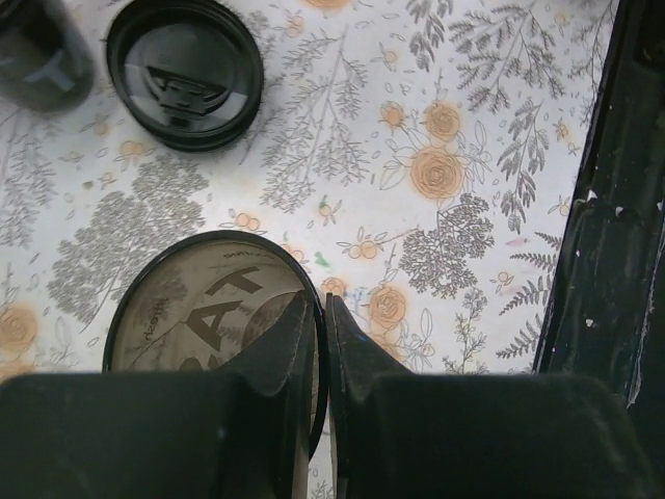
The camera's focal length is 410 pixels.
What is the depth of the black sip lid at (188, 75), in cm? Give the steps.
Real span ≈ 9.1 cm
Endpoints: (110, 75), (263, 75)
Span in the image = 263 - 110 = 153 px
Distance = focal length × real span / span in the image = 410 × 9.1 / 153 = 24.4 cm
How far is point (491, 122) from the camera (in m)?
0.314
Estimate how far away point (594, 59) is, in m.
0.329
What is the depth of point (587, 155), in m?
0.319
